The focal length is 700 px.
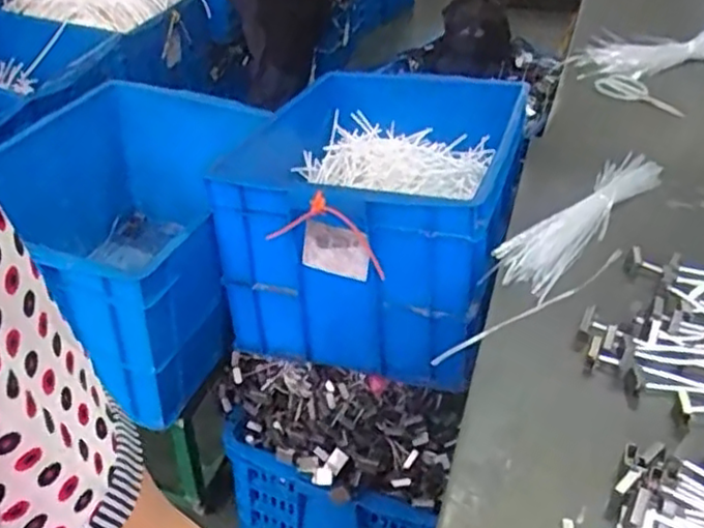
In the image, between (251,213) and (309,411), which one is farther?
(309,411)

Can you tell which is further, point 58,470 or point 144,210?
point 144,210

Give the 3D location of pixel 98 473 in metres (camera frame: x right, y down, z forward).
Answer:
(-0.108, 0.090, 0.301)

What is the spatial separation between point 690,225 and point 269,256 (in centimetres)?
66.0

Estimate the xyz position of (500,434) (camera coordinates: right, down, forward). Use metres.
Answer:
(0.158, 0.181, 0.738)

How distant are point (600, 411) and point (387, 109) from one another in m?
0.86

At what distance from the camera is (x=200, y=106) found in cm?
145.4

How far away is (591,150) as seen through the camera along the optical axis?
1.58 meters

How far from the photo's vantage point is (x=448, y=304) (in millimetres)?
998

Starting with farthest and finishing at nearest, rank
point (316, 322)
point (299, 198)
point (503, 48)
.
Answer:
1. point (503, 48)
2. point (316, 322)
3. point (299, 198)

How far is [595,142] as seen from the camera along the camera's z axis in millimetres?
1559

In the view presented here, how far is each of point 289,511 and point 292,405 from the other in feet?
0.68

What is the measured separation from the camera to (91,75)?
1832 millimetres

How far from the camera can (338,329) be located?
110.6 cm

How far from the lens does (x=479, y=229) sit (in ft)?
3.10

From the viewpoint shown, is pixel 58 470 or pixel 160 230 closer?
pixel 58 470

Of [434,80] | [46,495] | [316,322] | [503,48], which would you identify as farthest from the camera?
[503,48]

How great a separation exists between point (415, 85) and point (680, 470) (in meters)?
1.01

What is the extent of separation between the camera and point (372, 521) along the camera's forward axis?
120.5cm

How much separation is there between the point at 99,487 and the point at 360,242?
70.5 cm

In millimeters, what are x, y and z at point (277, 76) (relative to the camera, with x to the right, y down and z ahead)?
(-227, -576, 2147)

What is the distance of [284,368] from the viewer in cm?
120.2

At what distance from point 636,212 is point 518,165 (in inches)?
12.39
